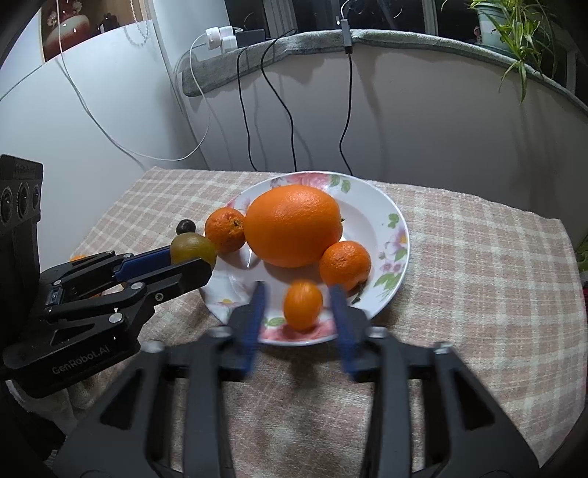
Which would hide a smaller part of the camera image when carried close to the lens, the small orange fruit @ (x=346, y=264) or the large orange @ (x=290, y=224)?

the small orange fruit

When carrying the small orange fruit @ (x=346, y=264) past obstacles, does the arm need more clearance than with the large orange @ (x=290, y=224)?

no

